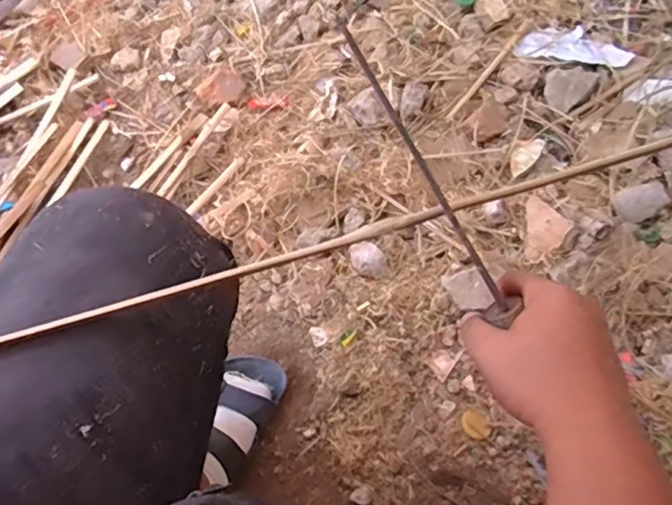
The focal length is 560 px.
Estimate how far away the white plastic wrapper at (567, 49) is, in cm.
95.7
